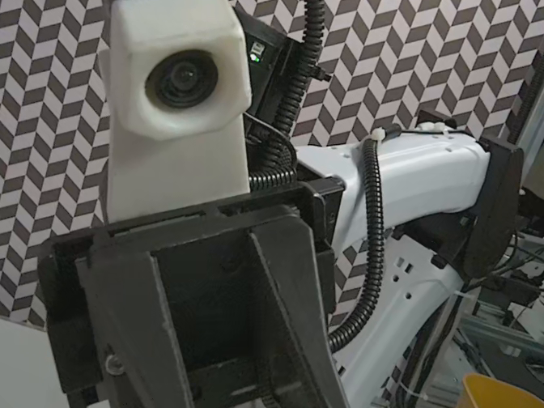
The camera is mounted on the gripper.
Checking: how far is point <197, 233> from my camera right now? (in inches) 6.9 inches, roughly.
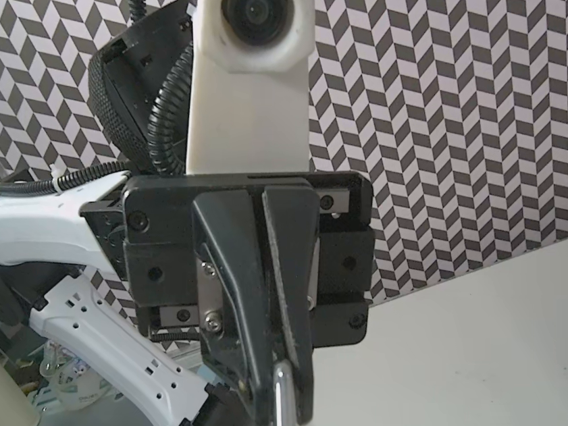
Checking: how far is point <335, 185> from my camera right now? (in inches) 7.5 inches, roughly.
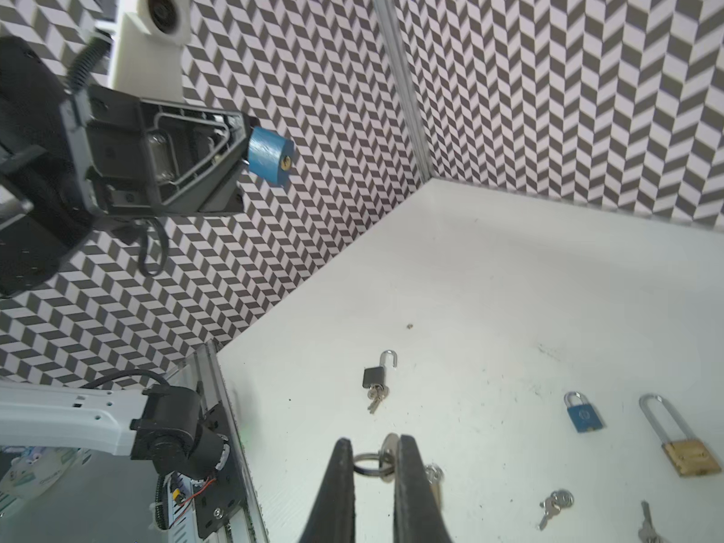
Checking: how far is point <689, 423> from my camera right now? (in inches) 11.0 inches, roughly.
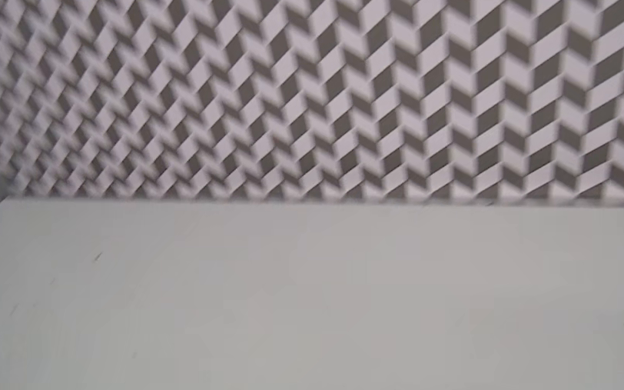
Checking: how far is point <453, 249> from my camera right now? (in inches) 17.7 inches, roughly.
